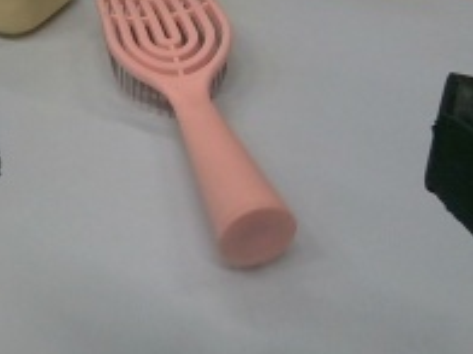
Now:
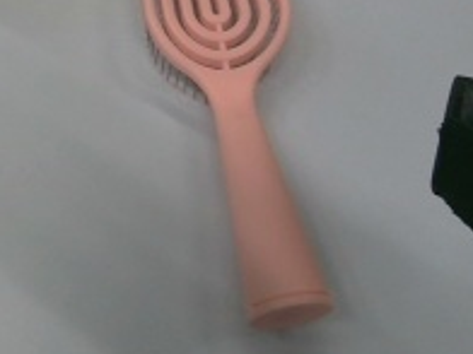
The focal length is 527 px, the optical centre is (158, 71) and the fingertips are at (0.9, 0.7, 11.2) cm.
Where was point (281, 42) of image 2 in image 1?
[226, 50]
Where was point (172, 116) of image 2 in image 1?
[141, 129]
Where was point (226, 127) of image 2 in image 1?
[186, 115]
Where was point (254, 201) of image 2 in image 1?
[215, 155]
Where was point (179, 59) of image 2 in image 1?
[140, 70]
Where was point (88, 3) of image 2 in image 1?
[61, 61]
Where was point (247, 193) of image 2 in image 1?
[208, 153]
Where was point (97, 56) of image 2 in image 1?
[71, 95]
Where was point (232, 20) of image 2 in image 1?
[183, 41]
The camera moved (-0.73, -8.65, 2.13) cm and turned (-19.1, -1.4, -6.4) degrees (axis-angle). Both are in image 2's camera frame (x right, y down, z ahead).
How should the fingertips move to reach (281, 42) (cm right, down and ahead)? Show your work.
Same point in image 1: (226, 50)
Lens distortion: small
With the camera's turn undone = (226, 50) rotated by (19.1, 1.4, 6.4) degrees = (257, -126)
Shift in y = -126 - 42 = -168 px
Pixels from centre = -126 - 71 = -197 px
Depth = (focal length * move down - pixels from centre * move ahead) / shift = (527 * (-8.65) - (-197) * 2.13) / (-168) = (-4558.55 - (-419.61)) / (-168) = -4138.94 / (-168) = 24.6 cm
Right of the camera = (x - centre x) * depth / focal length = (281 - 158) * 24.6 / 527 = 5.7 cm
Down from the camera = (y - centre y) * depth / focal length = (42 - 71) * 24.6 / 527 = -1.4 cm
From the fingertips = (right, down, depth) - fingertips = (5.7, -1.4, 24.6) - (0.9, 0.7, 11.2) = (4.8, -2.1, 13.4) cm
Between the fingers? no
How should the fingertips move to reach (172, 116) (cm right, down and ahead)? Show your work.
Same point in image 1: (141, 129)
Lens distortion: small
With the camera's turn undone = (141, 129) rotated by (19.1, 1.4, 6.4) degrees = (157, -50)
Shift in y = -50 - 116 = -166 px
Pixels from centre = -50 - 71 = -121 px
Depth = (focal length * move down - pixels from centre * move ahead) / shift = (527 * (-8.65) - (-121) * 2.13) / (-166) = (-4558.55 - (-257.73)) / (-166) = -4300.82 / (-166) = 25.9 cm
Right of the camera = (x - centre x) * depth / focal length = (172 - 158) * 25.9 / 527 = 0.7 cm
Down from the camera = (y - centre y) * depth / focal length = (116 - 71) * 25.9 / 527 = 2.2 cm
From the fingertips = (right, down, depth) - fingertips = (0.7, 2.2, 25.9) - (0.9, 0.7, 11.2) = (-0.2, 1.5, 14.7) cm
Between the fingers? no
